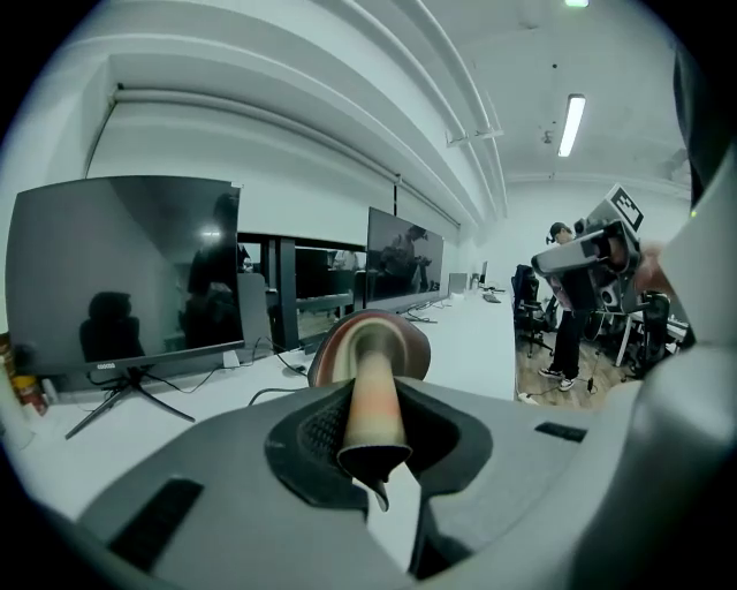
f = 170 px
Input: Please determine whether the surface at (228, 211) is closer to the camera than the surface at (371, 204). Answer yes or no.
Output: yes
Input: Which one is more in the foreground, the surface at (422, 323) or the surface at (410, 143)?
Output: the surface at (422, 323)
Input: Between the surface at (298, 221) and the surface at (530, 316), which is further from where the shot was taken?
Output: the surface at (530, 316)
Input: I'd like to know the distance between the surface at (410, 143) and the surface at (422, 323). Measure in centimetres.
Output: 127.7 centimetres
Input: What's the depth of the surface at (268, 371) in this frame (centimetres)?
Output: 40.9 centimetres
